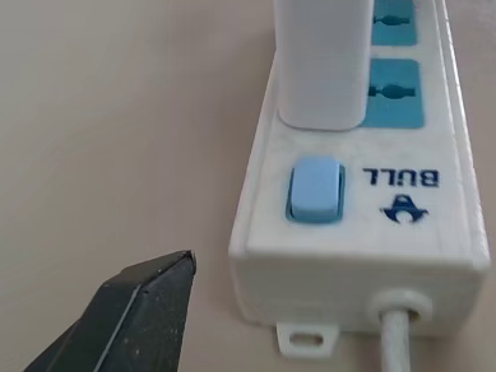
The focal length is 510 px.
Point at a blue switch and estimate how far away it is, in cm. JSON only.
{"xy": [316, 178], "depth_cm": 11.7}
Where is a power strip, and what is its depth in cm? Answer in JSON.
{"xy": [358, 226], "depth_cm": 11.1}
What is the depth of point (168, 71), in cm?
20.8
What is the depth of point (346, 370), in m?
0.126
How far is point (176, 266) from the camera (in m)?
0.099
